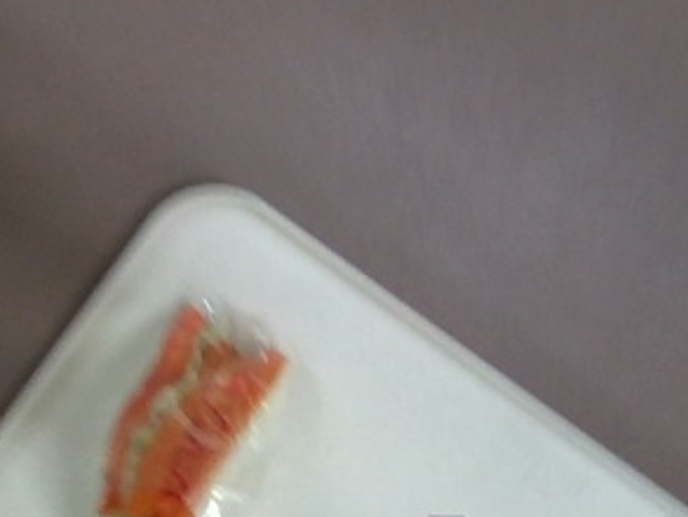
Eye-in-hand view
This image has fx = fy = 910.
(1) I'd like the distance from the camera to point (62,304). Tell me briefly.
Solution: About 376 mm from the camera.
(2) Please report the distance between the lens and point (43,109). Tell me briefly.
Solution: Approximately 362 mm.
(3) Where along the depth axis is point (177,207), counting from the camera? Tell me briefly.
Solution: 372 mm, roughly.
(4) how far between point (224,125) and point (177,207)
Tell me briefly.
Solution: Roughly 39 mm in a straight line.
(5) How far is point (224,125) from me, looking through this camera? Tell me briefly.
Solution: It's roughly 373 mm from the lens.
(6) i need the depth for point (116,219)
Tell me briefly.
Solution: 373 mm from the camera.
